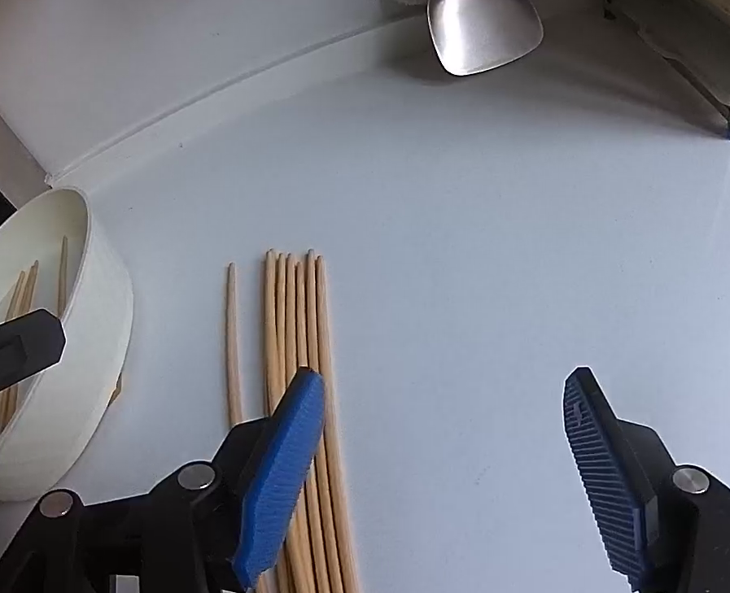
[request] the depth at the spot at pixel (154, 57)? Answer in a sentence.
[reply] The estimated depth of the spot at pixel (154, 57) from the camera is 0.435m.
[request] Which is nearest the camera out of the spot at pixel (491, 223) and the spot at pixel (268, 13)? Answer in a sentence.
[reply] Of the spot at pixel (491, 223) and the spot at pixel (268, 13), the shallower in depth is the spot at pixel (491, 223).
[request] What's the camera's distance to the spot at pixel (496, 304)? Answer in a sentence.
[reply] In this image, the depth of the spot at pixel (496, 304) is roughly 0.273m.
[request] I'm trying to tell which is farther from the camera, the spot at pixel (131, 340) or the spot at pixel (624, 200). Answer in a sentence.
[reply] As for the spot at pixel (131, 340) and the spot at pixel (624, 200), the farther away is the spot at pixel (131, 340).
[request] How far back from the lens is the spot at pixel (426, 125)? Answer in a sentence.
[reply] The spot at pixel (426, 125) lies at roughly 0.380m from the camera.
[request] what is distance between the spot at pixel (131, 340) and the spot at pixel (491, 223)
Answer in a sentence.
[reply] The spot at pixel (131, 340) and the spot at pixel (491, 223) are 0.283m apart.
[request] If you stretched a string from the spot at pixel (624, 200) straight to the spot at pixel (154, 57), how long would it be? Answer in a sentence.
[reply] Going straight from the spot at pixel (624, 200) to the spot at pixel (154, 57) covers 0.450m.
